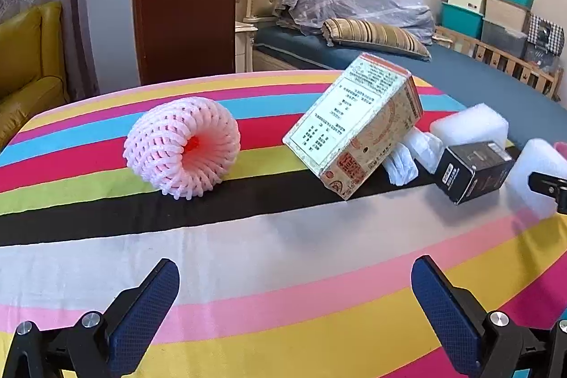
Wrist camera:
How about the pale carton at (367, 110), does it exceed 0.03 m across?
Yes.

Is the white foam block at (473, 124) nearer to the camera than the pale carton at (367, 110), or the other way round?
pale carton

